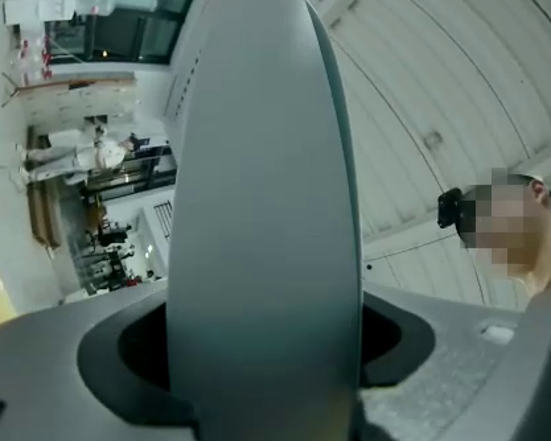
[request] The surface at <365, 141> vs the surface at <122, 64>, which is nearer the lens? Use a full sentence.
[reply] Of the surface at <365, 141> and the surface at <122, 64>, the one in front from the camera's view is the surface at <365, 141>.
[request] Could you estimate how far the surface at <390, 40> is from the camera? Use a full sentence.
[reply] The range from the camera to the surface at <390, 40> is 1.13 metres.
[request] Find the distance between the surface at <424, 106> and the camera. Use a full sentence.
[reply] In this image, the depth of the surface at <424, 106> is roughly 1.25 metres.
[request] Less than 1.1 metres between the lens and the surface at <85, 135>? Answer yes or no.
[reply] No.
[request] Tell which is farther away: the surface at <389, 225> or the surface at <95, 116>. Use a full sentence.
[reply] Out of the surface at <389, 225> and the surface at <95, 116>, the one further from the camera is the surface at <95, 116>.
